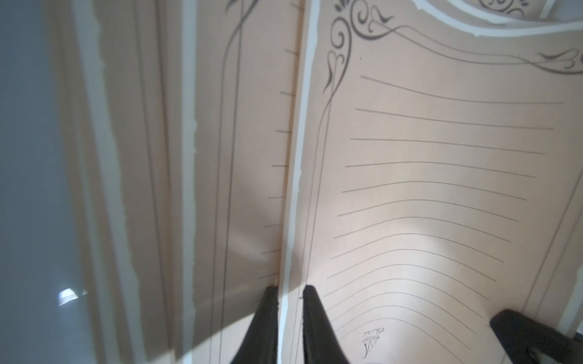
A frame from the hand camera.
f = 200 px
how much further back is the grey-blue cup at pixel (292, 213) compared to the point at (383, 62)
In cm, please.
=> not visible
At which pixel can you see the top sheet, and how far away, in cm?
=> (426, 188), 12.4 centimeters
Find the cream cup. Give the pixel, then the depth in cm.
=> not found
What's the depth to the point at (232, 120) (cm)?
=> 6.7
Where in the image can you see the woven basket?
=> not in the image
